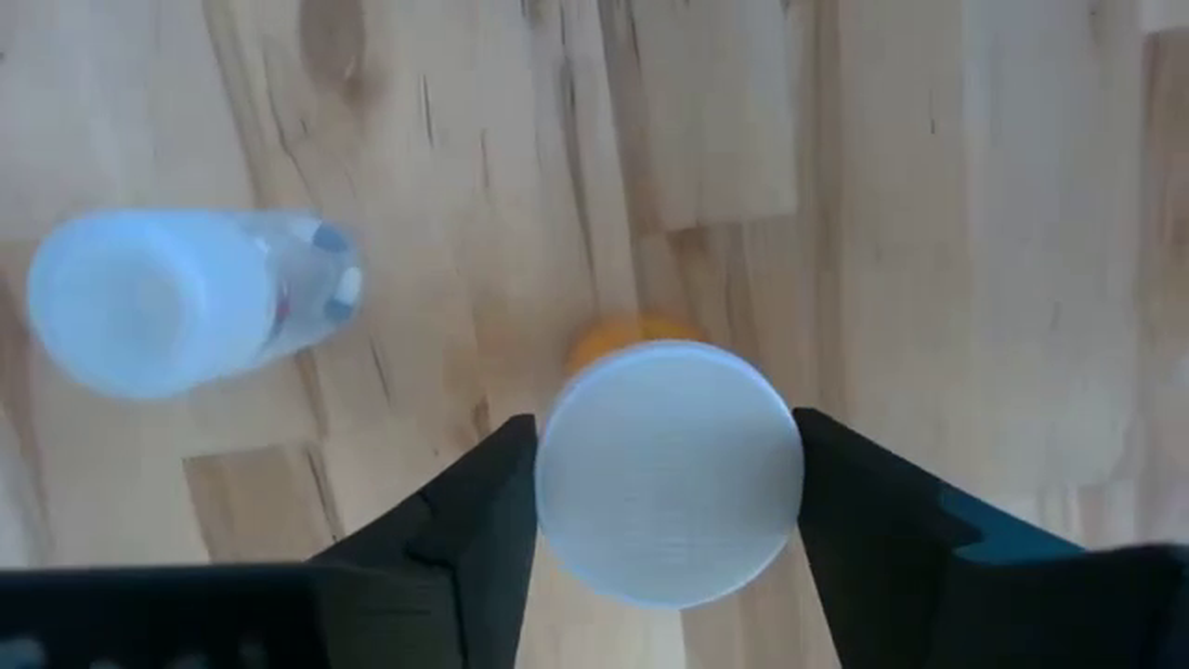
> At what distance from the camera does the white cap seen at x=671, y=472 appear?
9 centimetres
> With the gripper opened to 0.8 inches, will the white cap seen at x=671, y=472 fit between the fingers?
no
